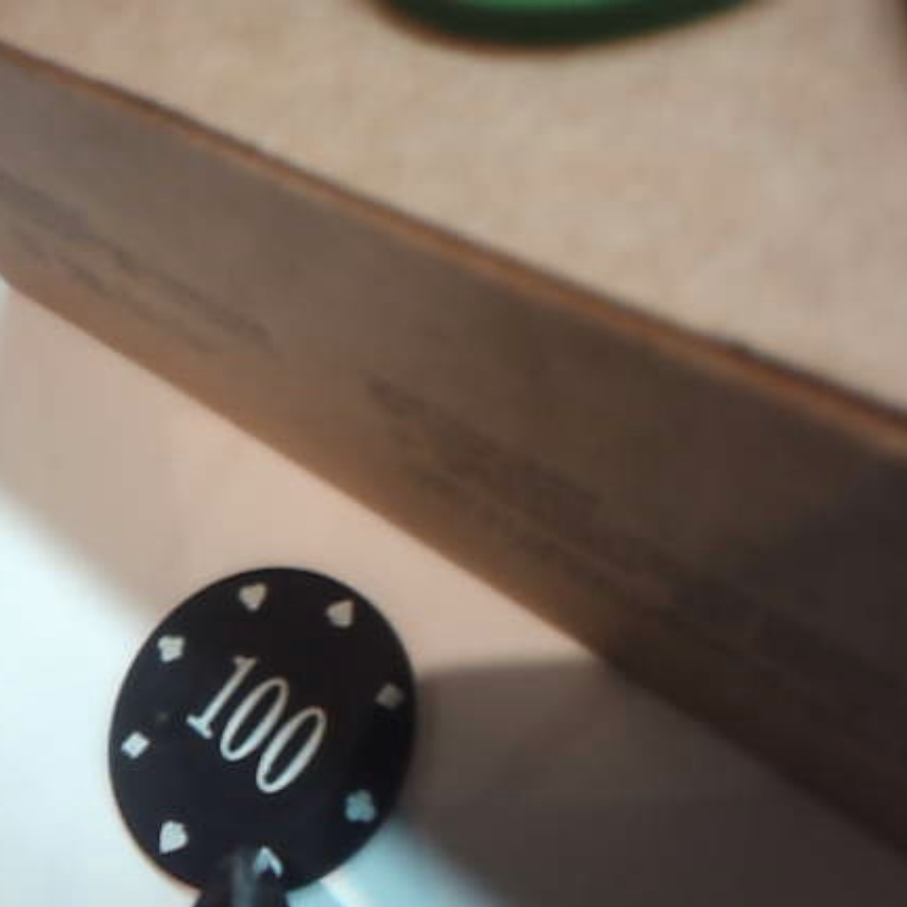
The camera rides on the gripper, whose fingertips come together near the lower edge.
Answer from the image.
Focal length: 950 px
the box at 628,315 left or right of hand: right
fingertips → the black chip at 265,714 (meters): 0.02
